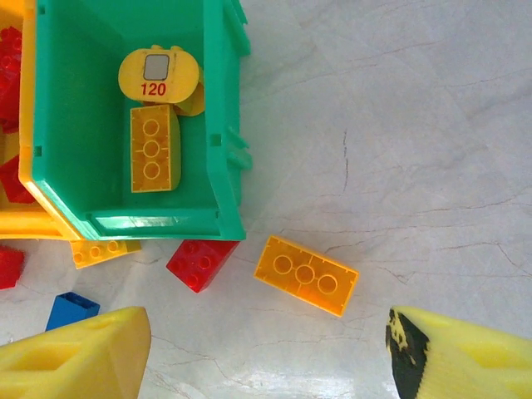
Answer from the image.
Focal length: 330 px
**Question:** Where would the yellow-orange brick at (152, 148) land, top or bottom, once the image is given a quarter-turn counterclockwise?
**Answer:** bottom

**Question:** Turn this picture upside down. Is the loose yellow-orange lego at (307, 275) then on the right or left of the blue lego at (71, 309)?
**Answer:** left

**Question:** Which side of the yellow-orange brick at (152, 148), right or left in the image, would need padding to protect it from a sideways knock against the loose yellow-orange lego at (307, 275)?
**Answer:** right

**Question:** Where, right or left, would the small yellow lego at (98, 252) be in a top-bottom flipped copy of the picture?
**Answer:** left

**Question:** If you push the blue lego at (71, 309) toward the centre of the photo, on which side of it are you, right or left?
**Answer:** left

